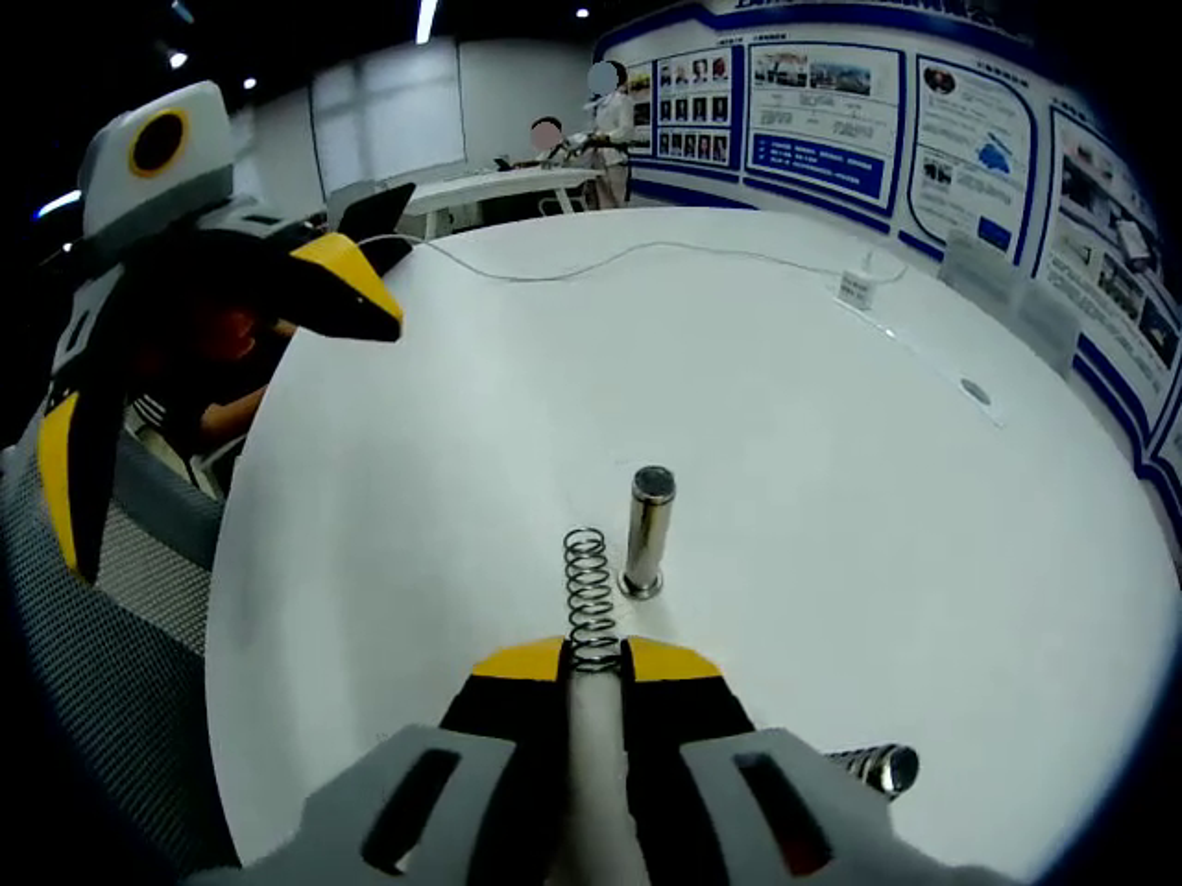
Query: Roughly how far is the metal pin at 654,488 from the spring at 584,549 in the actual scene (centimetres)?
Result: 6.3 centimetres
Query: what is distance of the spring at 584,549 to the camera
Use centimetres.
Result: 14.8 centimetres
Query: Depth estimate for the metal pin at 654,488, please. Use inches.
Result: 3.7 inches
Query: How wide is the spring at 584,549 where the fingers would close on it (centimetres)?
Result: 1.6 centimetres
